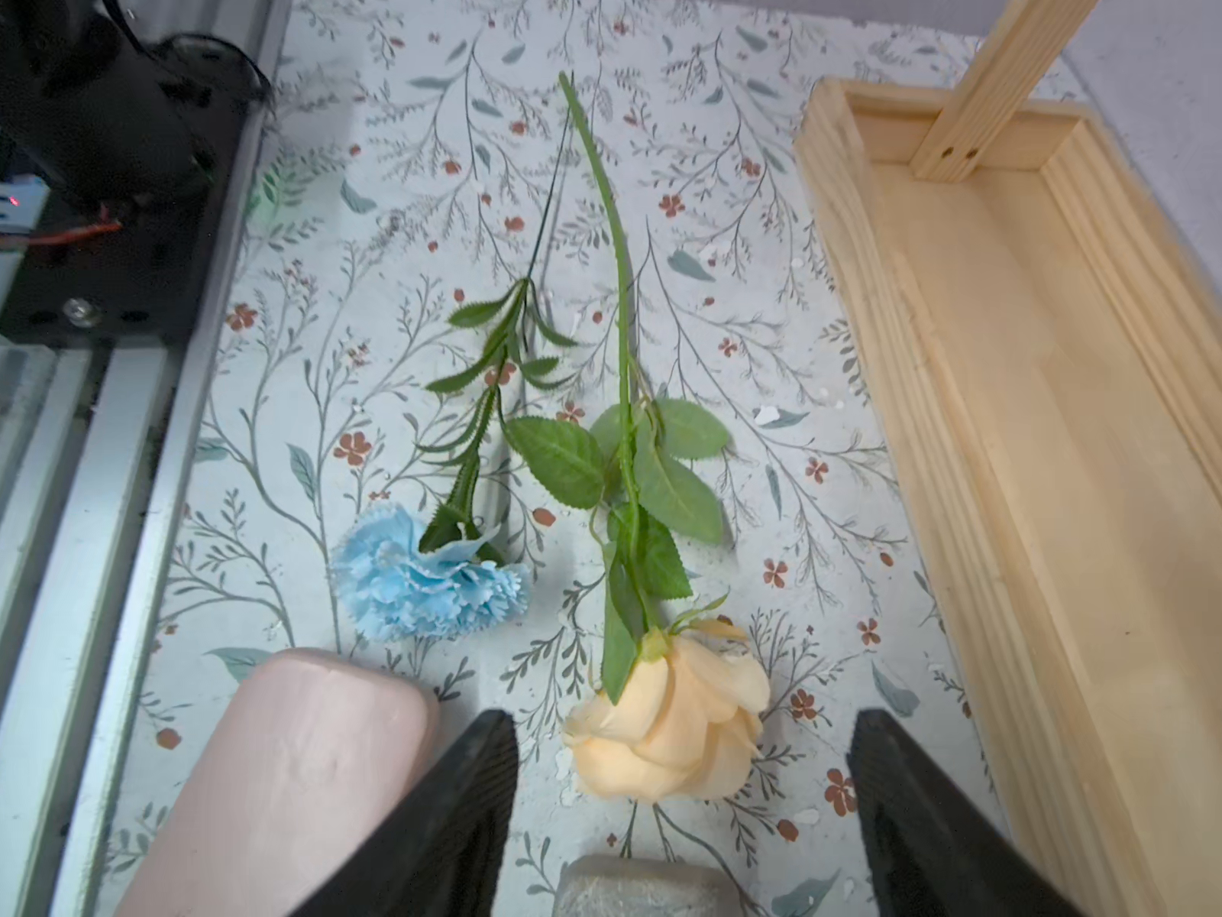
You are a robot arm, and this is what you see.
**If objects are stored in an array ordered by image column, with index 0 at the left, which gets the last index: the peach rose near (671, 740) or the blue bloom?**
the peach rose

**After swapping the blue bloom with the peach rose near (671, 740), is the peach rose near (671, 740) on the right or left side of the blue bloom, as seen by the camera?**
left

